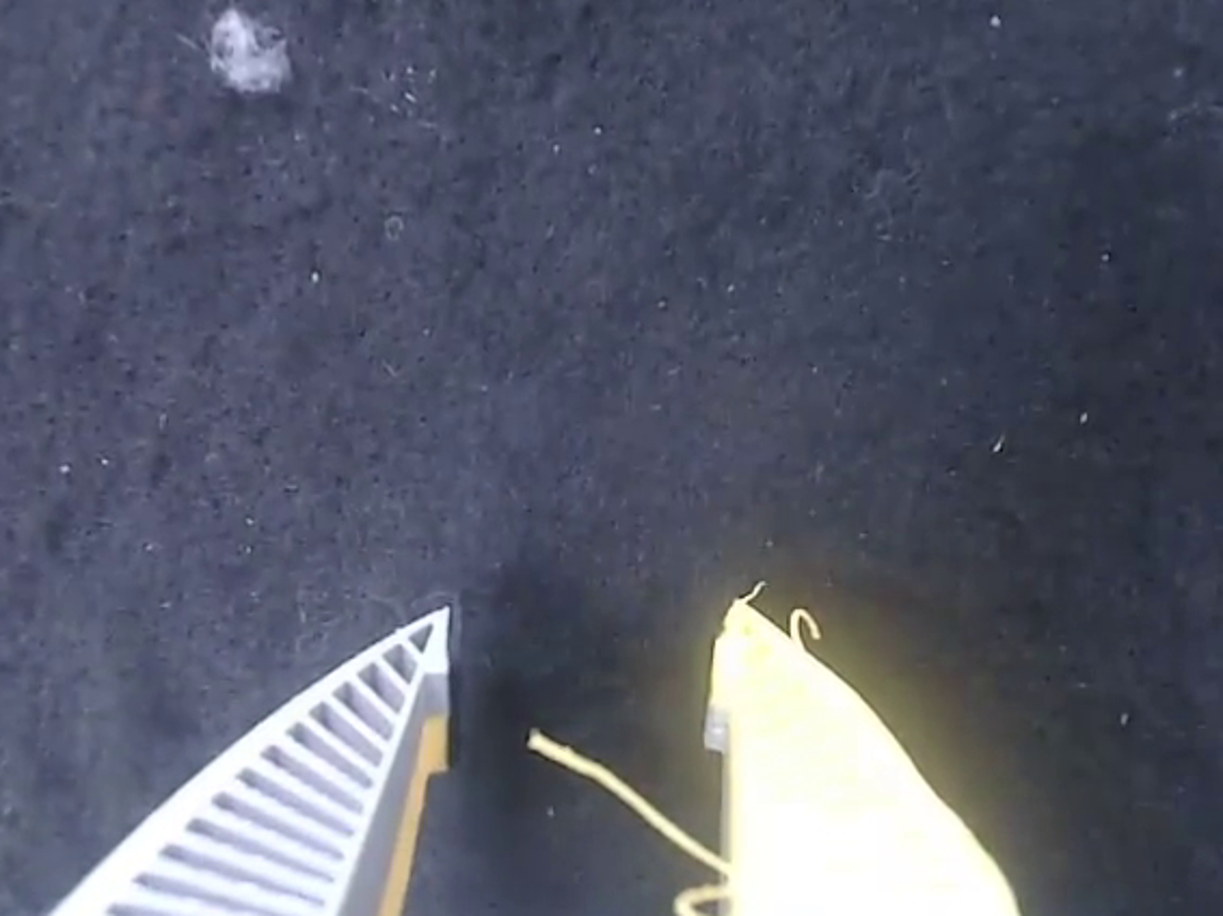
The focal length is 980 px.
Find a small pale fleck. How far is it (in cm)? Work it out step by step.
Location: (249, 46)
Endpoints: (211, 37), (290, 77)
Apparent size = √((290 − 211)² + (77 − 37)²) = 89 px
Actual size ≈ 1.3 cm
Distance from the camera = focal length × actual size / apparent size = 980 × 1.3 / 89 = 14.3 cm
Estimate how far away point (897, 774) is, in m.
0.094
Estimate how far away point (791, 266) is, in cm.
14.4
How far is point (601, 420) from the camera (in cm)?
14.3
